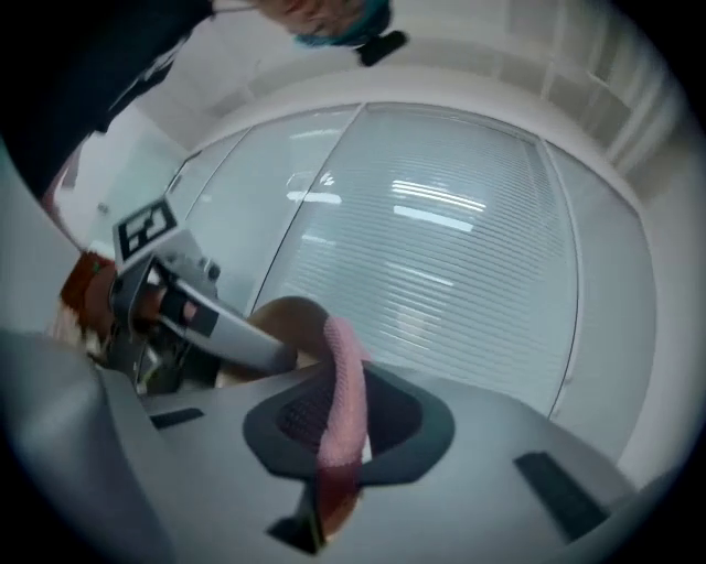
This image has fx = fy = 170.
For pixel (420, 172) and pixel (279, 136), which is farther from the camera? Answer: Pixel (279, 136).
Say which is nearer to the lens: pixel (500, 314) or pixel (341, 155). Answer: Pixel (500, 314).
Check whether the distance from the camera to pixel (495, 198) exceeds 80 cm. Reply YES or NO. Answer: NO.
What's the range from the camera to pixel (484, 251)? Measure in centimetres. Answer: About 43 cm.
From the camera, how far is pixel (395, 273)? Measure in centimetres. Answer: About 48 cm.
